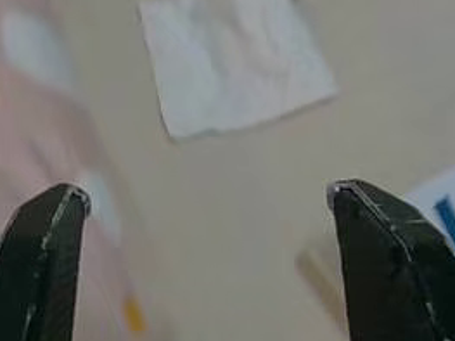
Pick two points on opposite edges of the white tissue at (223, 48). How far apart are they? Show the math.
True span ≈ 8.8 cm
Endpoints: (156, 79), (300, 15)
Span in pixels = sqrt((300 - 156)^2 + (79 - 15)^2) = 158 px
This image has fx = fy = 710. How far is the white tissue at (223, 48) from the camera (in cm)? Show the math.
Depth = focal length * true span / span in pixels = 710 * 8.8 / 158 = 39.5 cm
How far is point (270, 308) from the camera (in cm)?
31.2
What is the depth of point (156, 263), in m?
0.323
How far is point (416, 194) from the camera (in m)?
0.278
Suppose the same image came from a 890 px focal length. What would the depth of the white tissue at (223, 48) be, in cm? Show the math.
Depth = focal length * true span / span in pixels = 890 * 8.8 / 158 = 49.6 cm
